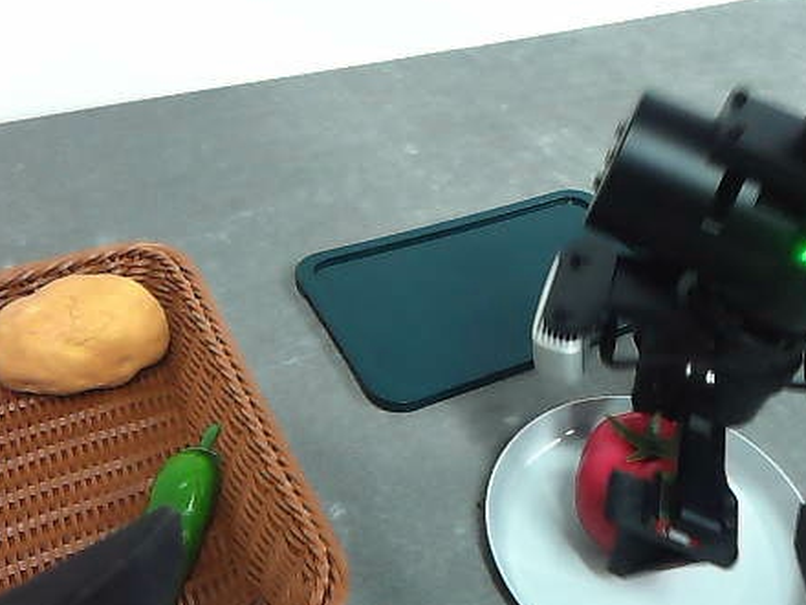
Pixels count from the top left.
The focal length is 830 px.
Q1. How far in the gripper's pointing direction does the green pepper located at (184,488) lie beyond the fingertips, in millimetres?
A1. 255 millimetres

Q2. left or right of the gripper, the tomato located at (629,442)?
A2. right

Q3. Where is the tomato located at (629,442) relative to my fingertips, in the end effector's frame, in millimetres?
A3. right: 70 millimetres, then down: 138 millimetres, then forward: 279 millimetres

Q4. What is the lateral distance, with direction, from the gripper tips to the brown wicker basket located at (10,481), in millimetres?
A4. left: 259 millimetres

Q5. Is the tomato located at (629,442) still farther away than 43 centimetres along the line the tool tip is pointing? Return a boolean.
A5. false

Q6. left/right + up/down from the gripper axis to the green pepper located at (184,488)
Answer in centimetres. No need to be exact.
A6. left: 15 centimetres, then down: 15 centimetres

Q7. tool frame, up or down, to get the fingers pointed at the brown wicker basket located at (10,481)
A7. down

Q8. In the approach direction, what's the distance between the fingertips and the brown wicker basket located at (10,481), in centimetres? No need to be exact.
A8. 28 centimetres

